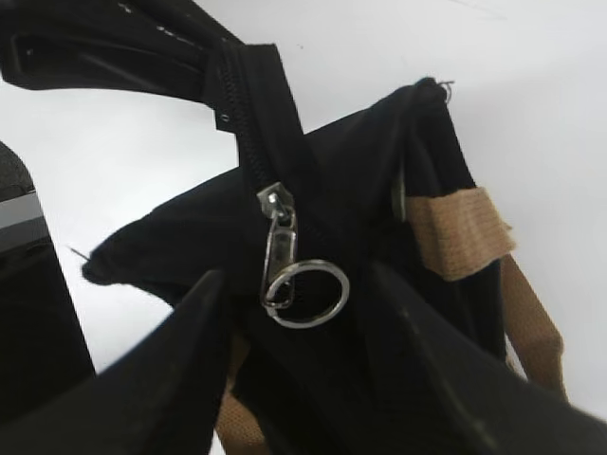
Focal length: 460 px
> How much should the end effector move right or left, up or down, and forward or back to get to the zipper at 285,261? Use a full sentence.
I can touch the zipper at 285,261 with my fingertips by moving 0.2 inches to the left, 0.1 inches up and 0.7 inches forward.
